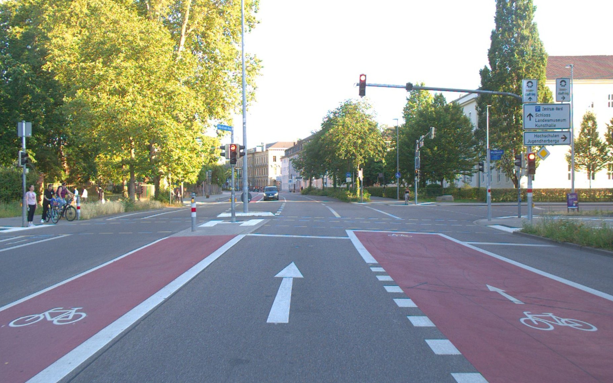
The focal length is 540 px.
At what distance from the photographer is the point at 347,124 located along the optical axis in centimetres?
5456

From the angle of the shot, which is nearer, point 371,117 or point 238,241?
point 238,241

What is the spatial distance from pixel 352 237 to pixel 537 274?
7.07 m

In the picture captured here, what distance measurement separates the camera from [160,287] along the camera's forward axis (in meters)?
8.26

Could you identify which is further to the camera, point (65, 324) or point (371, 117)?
point (371, 117)

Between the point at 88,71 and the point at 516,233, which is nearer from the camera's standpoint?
the point at 516,233

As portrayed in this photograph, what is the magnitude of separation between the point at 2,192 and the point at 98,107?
38.9 ft

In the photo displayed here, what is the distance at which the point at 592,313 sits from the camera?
679 centimetres

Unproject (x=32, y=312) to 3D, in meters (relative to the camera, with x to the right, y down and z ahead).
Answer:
(-3.42, 1.45, 6.75)

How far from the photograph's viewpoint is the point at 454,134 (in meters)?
57.5

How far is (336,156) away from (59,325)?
5321 cm

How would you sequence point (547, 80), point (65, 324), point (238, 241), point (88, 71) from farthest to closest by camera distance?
point (547, 80) > point (88, 71) > point (238, 241) > point (65, 324)

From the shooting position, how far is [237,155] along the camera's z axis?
2261 cm

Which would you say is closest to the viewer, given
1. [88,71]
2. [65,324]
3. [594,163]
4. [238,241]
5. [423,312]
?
[65,324]

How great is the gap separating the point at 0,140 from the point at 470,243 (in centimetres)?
5264

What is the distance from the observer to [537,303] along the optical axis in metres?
7.32

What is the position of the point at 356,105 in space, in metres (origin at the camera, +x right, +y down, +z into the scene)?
(5.84, -9.53, 62.60)

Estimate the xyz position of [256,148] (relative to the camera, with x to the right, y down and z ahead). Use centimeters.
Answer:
(-510, -417, 5425)

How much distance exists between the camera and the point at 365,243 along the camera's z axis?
1510 cm

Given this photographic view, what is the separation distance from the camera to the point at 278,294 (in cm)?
764

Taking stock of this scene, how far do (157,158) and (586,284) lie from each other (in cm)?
4523

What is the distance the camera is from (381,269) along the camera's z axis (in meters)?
10.3

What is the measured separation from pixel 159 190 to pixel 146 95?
11506mm
